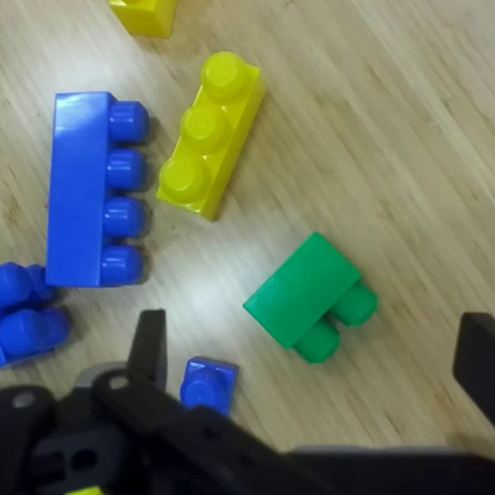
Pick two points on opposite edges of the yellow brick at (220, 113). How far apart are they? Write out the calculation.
Actual size ~ 9.1 cm
Opposite edges: (182, 207), (242, 61)
Size in pixels = sqrt((242 - 182)**2 + (207 - 61)**2) = 158 px
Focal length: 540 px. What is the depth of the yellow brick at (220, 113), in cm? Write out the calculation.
Depth = focal length * actual size / size in pixels = 540 * 9.1 / 158 = 31.1 cm
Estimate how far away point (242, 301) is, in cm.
35.8
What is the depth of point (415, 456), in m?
0.10
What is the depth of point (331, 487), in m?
0.08
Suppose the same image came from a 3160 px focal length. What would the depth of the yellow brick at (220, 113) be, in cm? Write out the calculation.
Depth = focal length * actual size / size in pixels = 3160 * 9.1 / 158 = 182.0 cm
